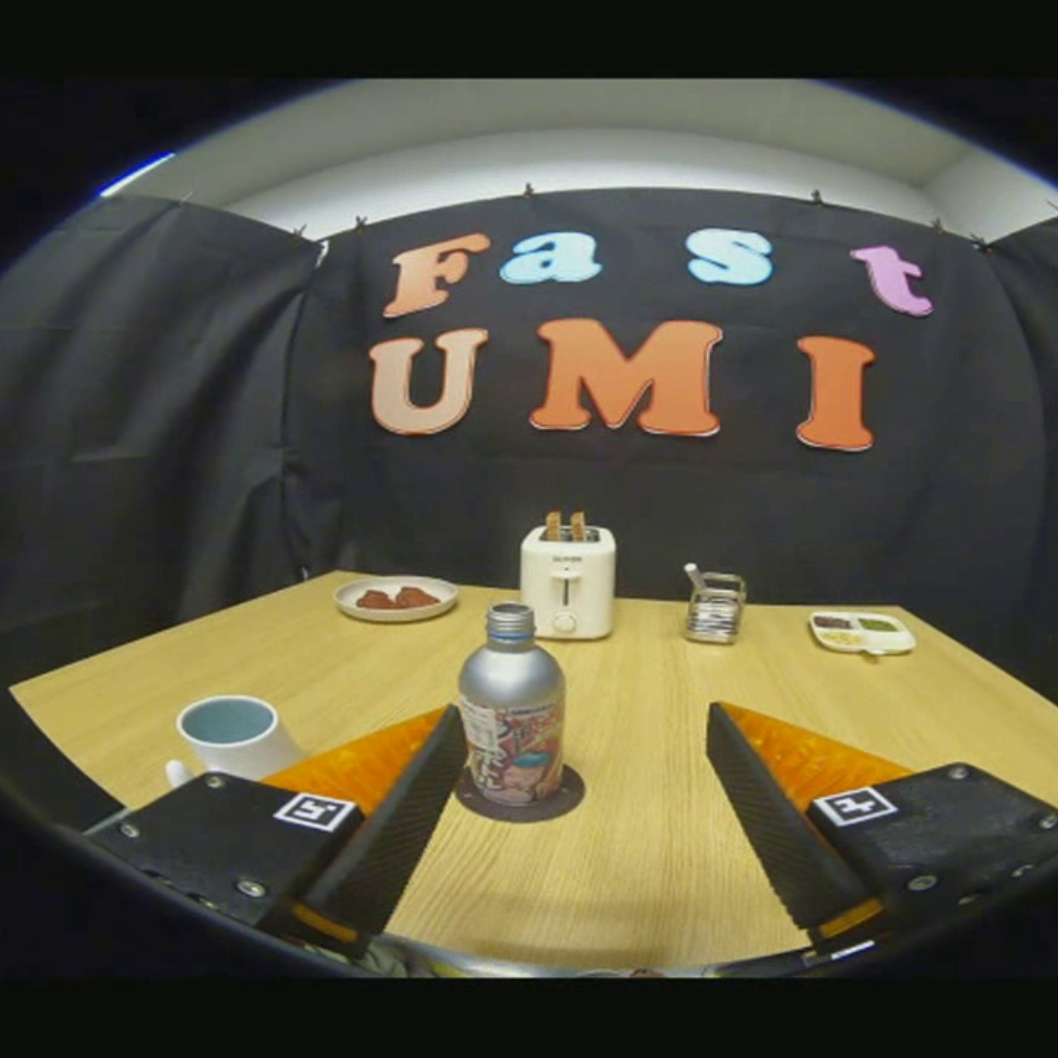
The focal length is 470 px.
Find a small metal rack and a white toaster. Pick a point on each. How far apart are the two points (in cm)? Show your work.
Small metal rack: at (714, 606), depth: about 70.7 cm
White toaster: at (567, 581), depth: about 69.0 cm
Gap in the image plane: about 23.3 cm
Depth gap = 70.7 - 69.0 = 1.7 cm
Total distance = sqrt(gap in the image plane^2 + depth gap^2) = sqrt(23.3^2 + 1.7^2) = 23.4 cm
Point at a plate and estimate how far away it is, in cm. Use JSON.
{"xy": [396, 597], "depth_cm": 84.6}
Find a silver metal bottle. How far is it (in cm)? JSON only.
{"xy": [510, 709], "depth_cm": 28.2}
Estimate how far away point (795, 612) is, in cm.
85.1
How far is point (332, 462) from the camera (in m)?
1.076
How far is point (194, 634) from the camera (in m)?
0.538
